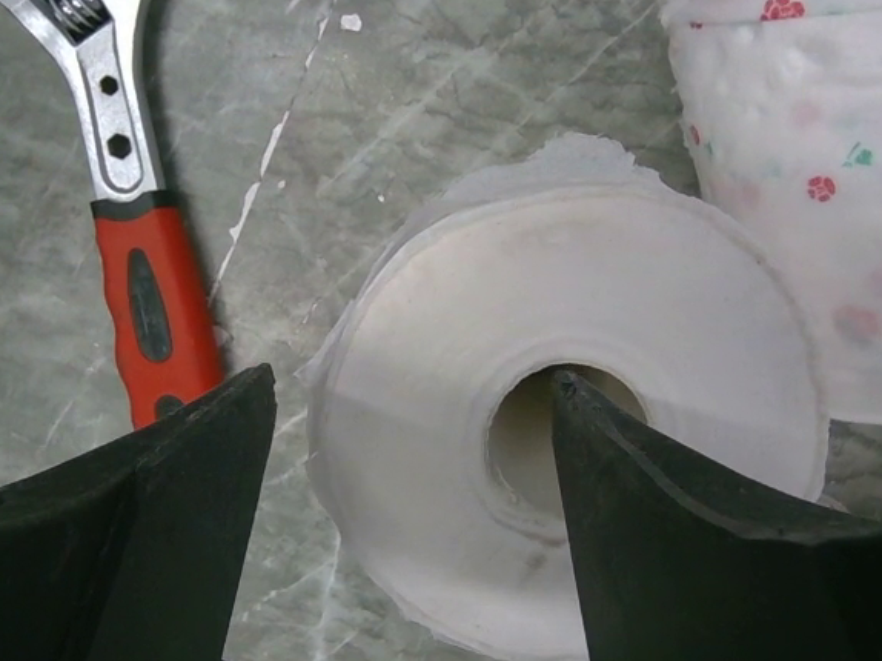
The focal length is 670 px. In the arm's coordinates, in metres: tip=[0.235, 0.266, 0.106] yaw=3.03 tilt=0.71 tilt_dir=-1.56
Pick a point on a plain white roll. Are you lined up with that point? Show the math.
Plain white roll: pixel (563, 263)
Going straight down, the gripper lands at: (407, 381)
Offset right in the picture ≈ 0.033 m
Offset up in the picture ≈ 0.028 m
Picture right, in the arm's axes = (cos(yaw), sin(yaw)) = (cos(3.03), sin(3.03)) = (-0.994, 0.111)
Picture up, in the arm's axes = (-sin(yaw), cos(yaw)) = (-0.111, -0.994)
Move = offset right × picture right + offset up × picture up = 0.033 × (-0.994, 0.111) + 0.028 × (-0.111, -0.994) = (-0.036, -0.024) m
Target = tip + move = (0.235, 0.266) + (-0.036, -0.024) = (0.199, 0.242) m
Distance to move = √((-0.036)² + (-0.024)²) = 0.043 m
Lined up (within 0.02 m)? 0.043 ≥ 0.02, so no
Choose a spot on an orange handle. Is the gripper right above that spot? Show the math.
Orange handle: pixel (165, 346)
Going straight down, the gripper lands at: (407, 381)
Offset right in the picture ≈ -0.099 m
Offset up in the picture ≈ -0.013 m (measured in the arm's xy plane; from this camera angle, the point appears above the landing spot)
Picture right, in the arm's axes = (cos(yaw), sin(yaw)) = (cos(3.03), sin(3.03)) = (-0.994, 0.111)
Picture up, in the arm's axes = (-sin(yaw), cos(yaw)) = (-0.111, -0.994)
Move = offset right × picture right + offset up × picture up = -0.099 × (-0.994, 0.111) + (-0.013) × (-0.111, -0.994) = (0.100, 0.002) m
Target = tip + move = (0.235, 0.266) + (0.100, 0.002) = (0.335, 0.268) m
Distance to move = √(0.100² + 0.002²) = 0.100 m
Lined up (within 0.02 m)? 0.100 ≥ 0.02, so no
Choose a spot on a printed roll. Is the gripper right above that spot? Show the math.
Printed roll: pixel (870, 48)
Going straight down, the gripper lands at: (407, 381)
Offset right in the picture ≈ 0.094 m
Offset up in the picture ≈ 0.071 m
Picture right, in the arm's axes = (cos(yaw), sin(yaw)) = (cos(3.03), sin(3.03)) = (-0.994, 0.111)
Picture up, in the arm's axes = (-sin(yaw), cos(yaw)) = (-0.111, -0.994)
Move = offset right × picture right + offset up × picture up = 0.094 × (-0.994, 0.111) + 0.071 × (-0.111, -0.994) = (-0.101, -0.060) m
Target = tip + move = (0.235, 0.266) + (-0.101, -0.060) = (0.134, 0.206) m
Distance to move = √((-0.101)² + (-0.060)²) = 0.117 m
Lined up (within 0.02 m)? 0.117 ≥ 0.02, so no
